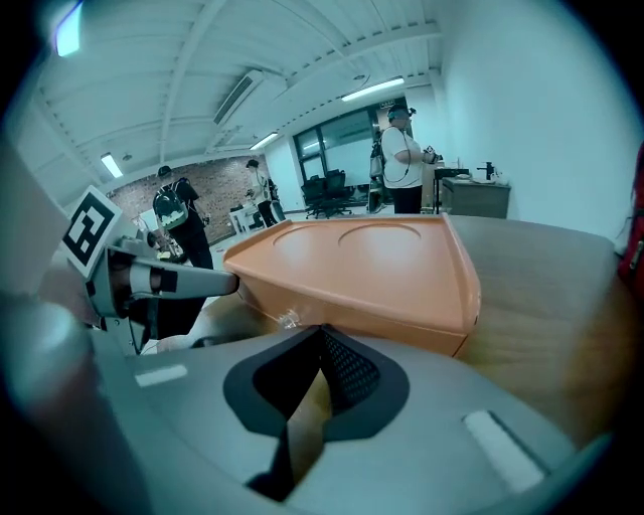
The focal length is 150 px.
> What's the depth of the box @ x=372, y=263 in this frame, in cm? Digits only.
11.2
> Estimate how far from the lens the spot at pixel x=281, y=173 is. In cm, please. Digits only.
473.2
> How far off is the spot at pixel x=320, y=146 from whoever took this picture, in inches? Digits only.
152.9
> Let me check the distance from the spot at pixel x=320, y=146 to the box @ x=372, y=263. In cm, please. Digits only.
490.5
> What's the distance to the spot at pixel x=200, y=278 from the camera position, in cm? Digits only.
11.3
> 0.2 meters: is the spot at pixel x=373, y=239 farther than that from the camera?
no
